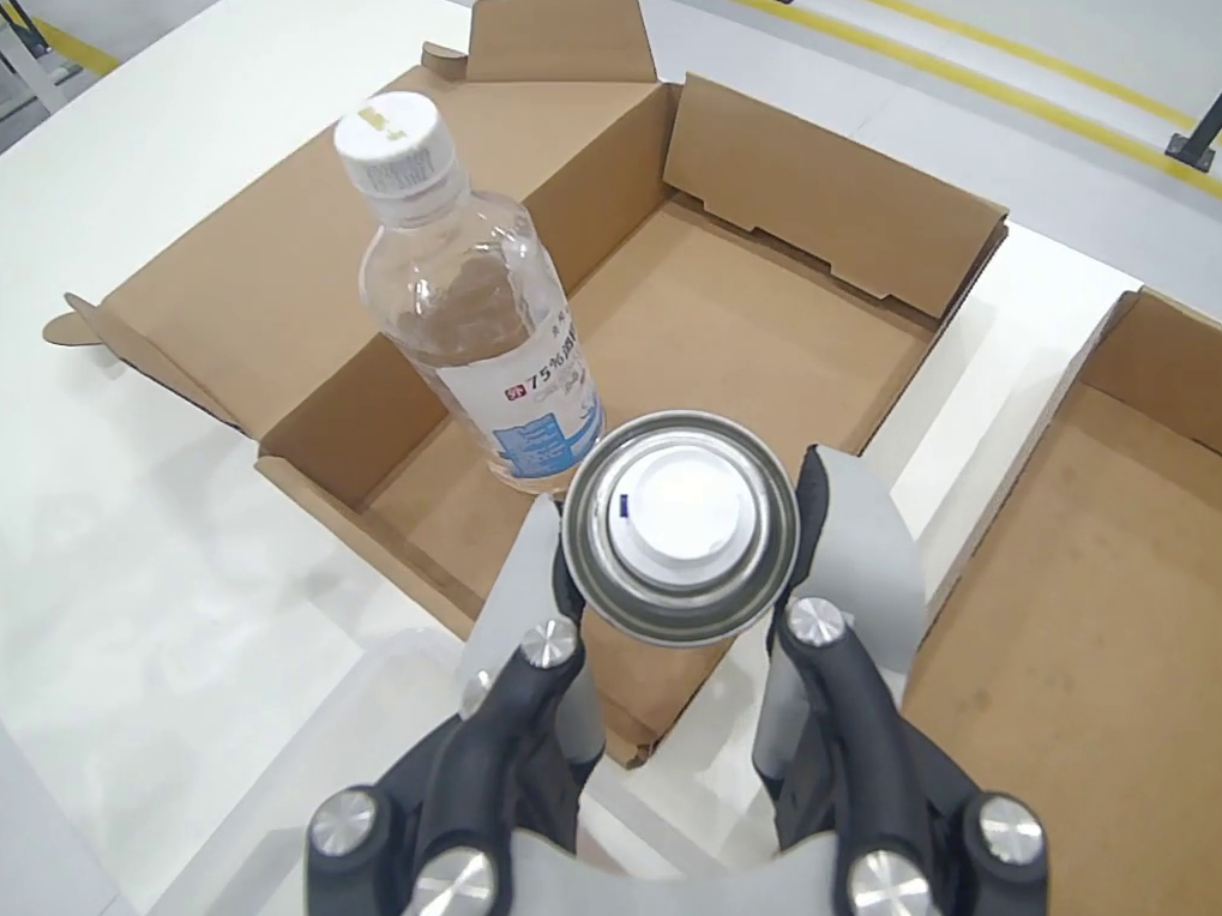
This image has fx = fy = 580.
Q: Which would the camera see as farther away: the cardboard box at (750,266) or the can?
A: the cardboard box
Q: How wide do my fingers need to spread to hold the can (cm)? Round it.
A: about 4 cm
